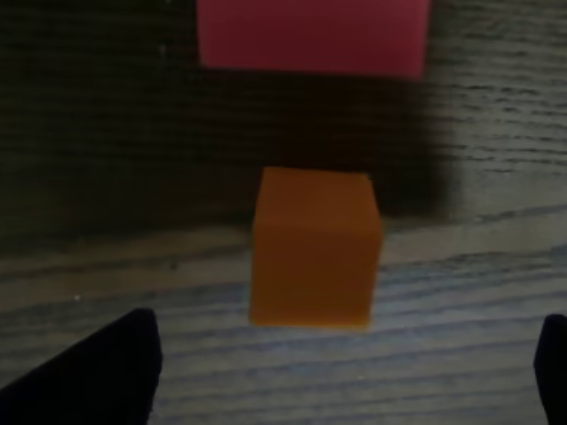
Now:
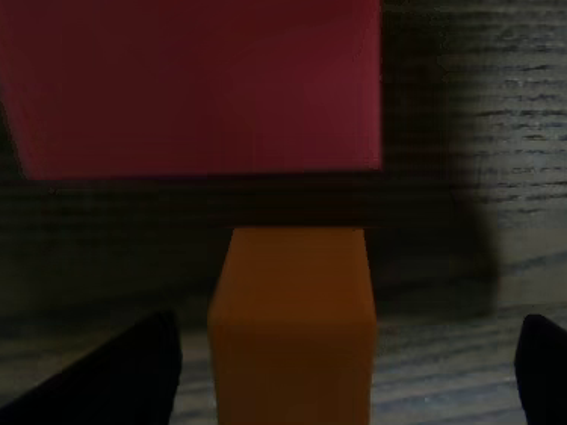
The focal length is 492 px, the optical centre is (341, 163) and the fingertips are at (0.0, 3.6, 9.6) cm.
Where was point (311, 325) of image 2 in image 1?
[334, 232]
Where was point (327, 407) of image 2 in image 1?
[339, 302]
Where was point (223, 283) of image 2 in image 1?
[259, 201]
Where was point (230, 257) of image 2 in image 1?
[263, 185]
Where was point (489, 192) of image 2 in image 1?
[472, 153]
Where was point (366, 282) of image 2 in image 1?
[374, 208]
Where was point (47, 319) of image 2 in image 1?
[95, 236]
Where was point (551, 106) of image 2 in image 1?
[525, 86]
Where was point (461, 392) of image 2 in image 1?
[438, 328]
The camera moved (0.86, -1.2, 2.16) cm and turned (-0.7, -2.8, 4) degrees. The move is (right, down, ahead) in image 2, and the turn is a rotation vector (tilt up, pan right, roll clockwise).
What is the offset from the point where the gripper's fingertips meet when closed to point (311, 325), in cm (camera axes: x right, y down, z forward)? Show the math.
In image 1: (334, 232)
Lens distortion: small
With the camera's turn undone = (334, 232) rotated by (0.7, 2.8, -4) degrees = (363, 225)
Disparity in y = 225 - 325 = -100 px
Pixels from centre = 225 - 163 = 62 px
Depth = (focal length * move down - pixels from centre * move ahead) / disparity = (492 * (-1.2) - 62 * 2.16) / (-100) = (-590.4 - 133.92) / (-100) = -724.32 / (-100) = 7.2 cm
Right of the camera = (x - centre x) * depth / focal length = (311 - 341) * 7.2 / 492 = -0.4 cm
Down from the camera = (y - centre y) * depth / focal length = (325 - 163) * 7.2 / 492 = 2.4 cm
Offset = (right, down, depth) - fingertips = (-0.4, 2.4, 7.2) - (0.0, 3.6, 9.6) = (-0.4, -1.2, -2.4) cm
Between the fingers? no
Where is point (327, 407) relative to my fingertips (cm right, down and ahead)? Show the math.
In image 1: (339, 302)
Lens distortion: small
With the camera's turn undone = (339, 302) rotated by (0.7, 2.8, -4) degrees = (372, 295)
Disparity in y = 295 - 407 = -112 px
Pixels from centre = 295 - 163 = 132 px
Depth = (focal length * move down - pixels from centre * move ahead) / disparity = (492 * (-1.2) - 132 * 2.16) / (-112) = (-590.4 - 285.12) / (-112) = -875.52 / (-112) = 7.8 cm
Right of the camera = (x - centre x) * depth / focal length = (327 - 341) * 7.8 / 492 = -0.2 cm
Down from the camera = (y - centre y) * depth / focal length = (407 - 163) * 7.8 / 492 = 3.9 cm
Offset = (right, down, depth) - fingertips = (-0.2, 3.9, 7.8) - (0.0, 3.6, 9.6) = (-0.2, 0.3, -1.8) cm
Between the fingers? yes
